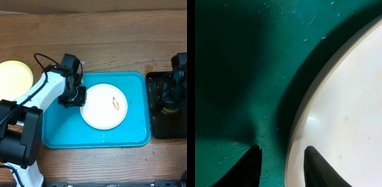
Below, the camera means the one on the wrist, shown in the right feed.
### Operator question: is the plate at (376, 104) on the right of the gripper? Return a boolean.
true

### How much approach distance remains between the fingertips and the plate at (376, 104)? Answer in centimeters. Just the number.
2.4

